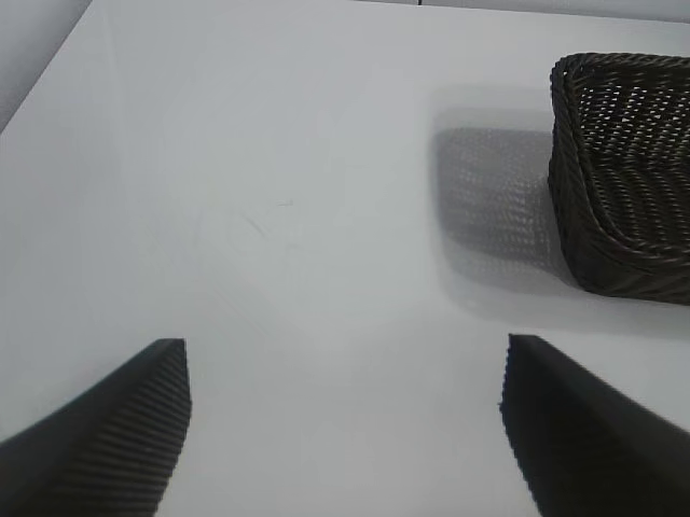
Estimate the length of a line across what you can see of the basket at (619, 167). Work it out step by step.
Physical size: about 18.8 cm
Edges: (619, 54), (619, 295)
Size in pixels = 295 - 54 = 241 px
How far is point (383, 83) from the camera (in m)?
0.565
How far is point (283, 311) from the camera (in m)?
0.397
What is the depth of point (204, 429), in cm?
34.4
